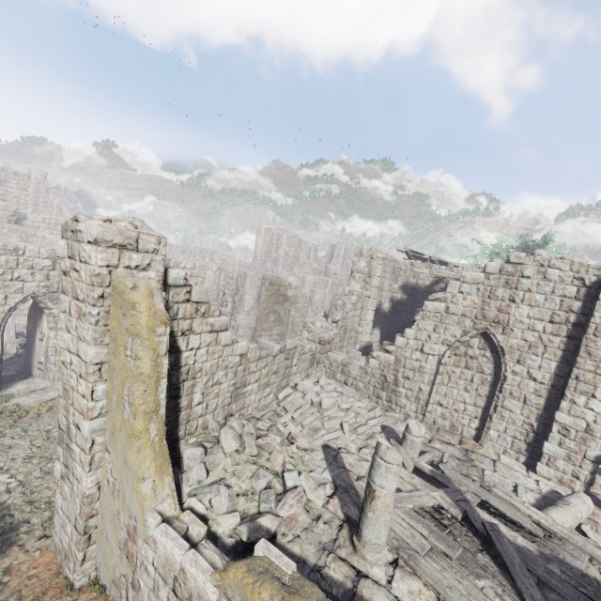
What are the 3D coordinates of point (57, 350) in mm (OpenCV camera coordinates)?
(-10640, 2202, 13172)

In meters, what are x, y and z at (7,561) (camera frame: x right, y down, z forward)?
(-6.23, 5.53, 6.38)

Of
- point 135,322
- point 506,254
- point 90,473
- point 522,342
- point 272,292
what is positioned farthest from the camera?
point 506,254

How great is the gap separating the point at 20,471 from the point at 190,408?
5681 millimetres

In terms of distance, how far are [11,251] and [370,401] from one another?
1525 cm

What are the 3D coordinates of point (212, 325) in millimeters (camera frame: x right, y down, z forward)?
(-2351, 666, 8047)

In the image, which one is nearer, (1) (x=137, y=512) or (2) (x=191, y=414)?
(1) (x=137, y=512)

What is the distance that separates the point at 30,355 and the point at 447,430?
1809 centimetres

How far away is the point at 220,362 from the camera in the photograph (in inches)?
342

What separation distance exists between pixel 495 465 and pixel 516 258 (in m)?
6.86

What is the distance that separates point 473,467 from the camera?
952 cm

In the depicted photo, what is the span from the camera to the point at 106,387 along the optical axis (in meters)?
5.75

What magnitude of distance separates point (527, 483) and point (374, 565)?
644 cm

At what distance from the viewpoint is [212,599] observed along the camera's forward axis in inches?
163

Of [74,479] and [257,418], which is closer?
[74,479]

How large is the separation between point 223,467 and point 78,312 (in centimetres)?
455

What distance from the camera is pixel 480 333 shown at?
1105cm

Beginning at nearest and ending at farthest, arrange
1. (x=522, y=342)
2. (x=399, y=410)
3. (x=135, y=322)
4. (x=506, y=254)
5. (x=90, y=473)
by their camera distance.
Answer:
1. (x=135, y=322)
2. (x=90, y=473)
3. (x=522, y=342)
4. (x=399, y=410)
5. (x=506, y=254)

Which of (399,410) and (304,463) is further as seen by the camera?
(399,410)

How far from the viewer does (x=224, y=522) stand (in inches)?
235

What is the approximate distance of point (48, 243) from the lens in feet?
65.2

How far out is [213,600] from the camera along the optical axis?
414cm

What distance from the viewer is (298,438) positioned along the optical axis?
28.5ft
